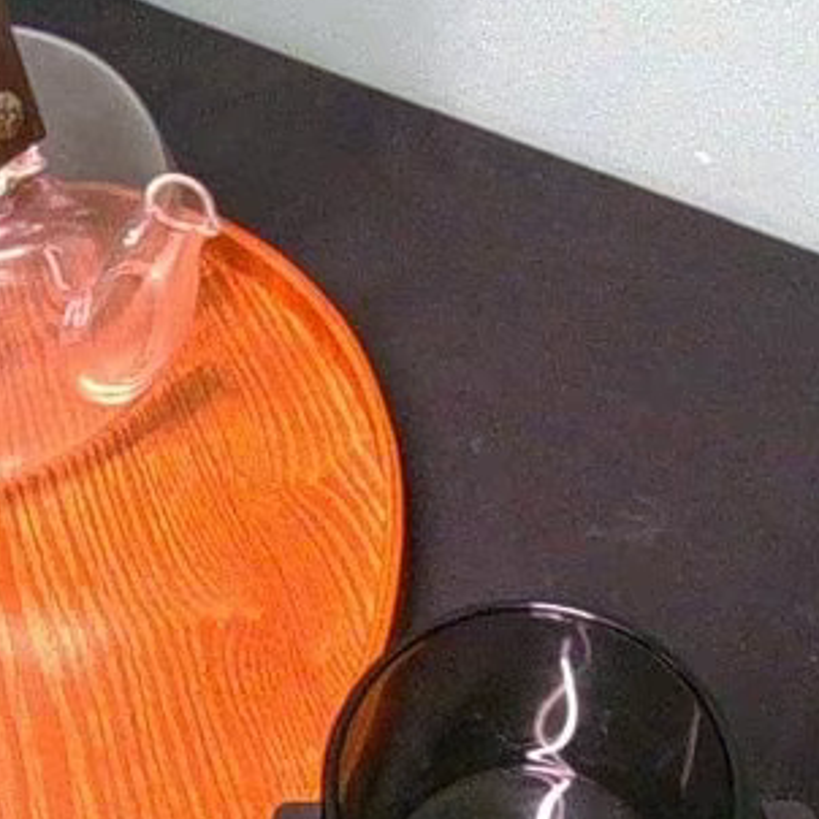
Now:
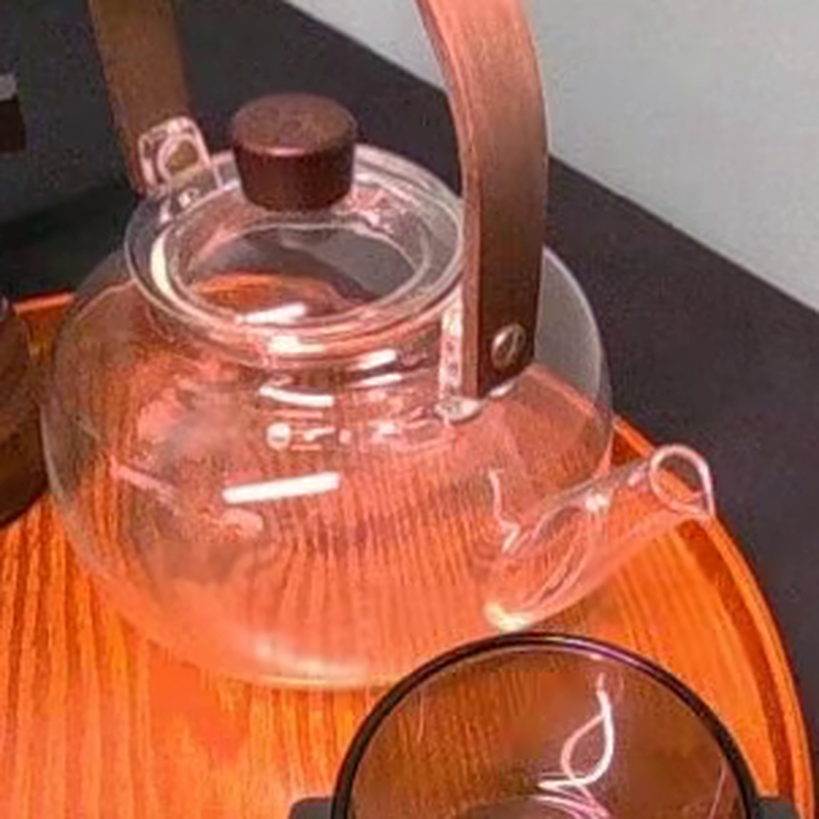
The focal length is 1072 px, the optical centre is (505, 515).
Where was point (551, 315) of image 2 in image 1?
[91, 108]
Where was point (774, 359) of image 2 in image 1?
[387, 161]
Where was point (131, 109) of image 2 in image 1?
out of view
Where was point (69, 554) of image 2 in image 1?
out of view
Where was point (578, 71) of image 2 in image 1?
out of view
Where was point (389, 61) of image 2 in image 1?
out of view
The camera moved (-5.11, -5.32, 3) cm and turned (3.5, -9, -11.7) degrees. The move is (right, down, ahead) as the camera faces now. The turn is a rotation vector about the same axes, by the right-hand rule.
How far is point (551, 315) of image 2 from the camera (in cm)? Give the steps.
Match in image 1: (91, 108)
Lens distortion: small
Without the rotation = (91, 108) rotated by (-3.5, 9, 11.7) degrees = (358, 142)
Disparity in x = 358 - 551 = -193 px
Pixels from centre = 358 - 505 = -147 px
Depth = (focal length * move right - pixels from centre * move ahead) / disparity = (1072 * (-5.11) - (-147) * 3) / (-193) = (-5477.92 - (-441)) / (-193) = -5036.92 / (-193) = 26.1 cm
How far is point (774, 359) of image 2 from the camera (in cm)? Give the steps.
Match in image 1: (387, 161)
Lens distortion: small
Without the rotation = (387, 161) rotated by (-3.5, 9, 11.7) degrees = (622, 233)
Disparity in x = 622 - 774 = -152 px
Pixels from centre = 622 - 505 = 117 px
Depth = (focal length * move right - pixels from centre * move ahead) / disparity = (1072 * (-5.11) - 117 * 3) / (-152) = (-5477.92 - 351) / (-152) = -5828.92 / (-152) = 38.3 cm
